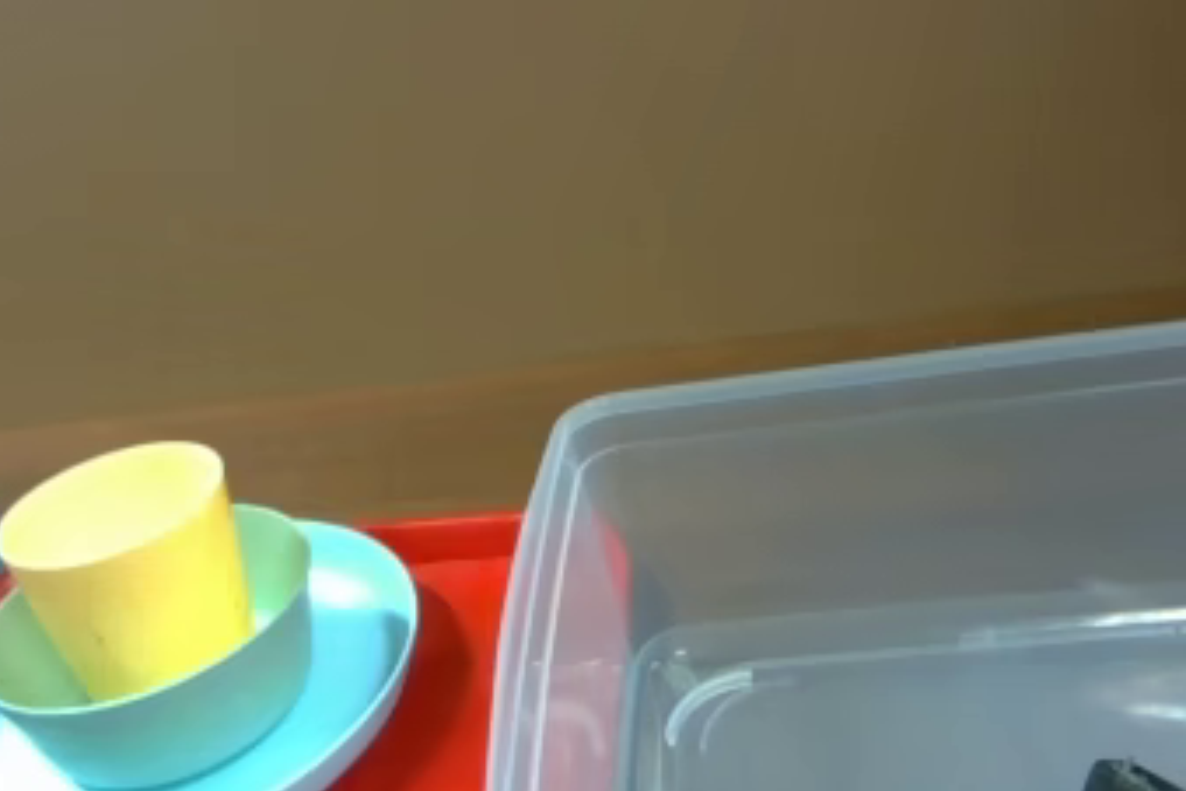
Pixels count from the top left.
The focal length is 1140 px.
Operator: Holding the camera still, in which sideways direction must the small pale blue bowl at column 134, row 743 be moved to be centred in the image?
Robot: right
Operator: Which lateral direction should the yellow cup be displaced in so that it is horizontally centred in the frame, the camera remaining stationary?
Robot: right
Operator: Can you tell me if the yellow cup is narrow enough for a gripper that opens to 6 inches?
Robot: yep
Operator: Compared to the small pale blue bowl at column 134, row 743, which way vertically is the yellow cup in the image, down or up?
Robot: up
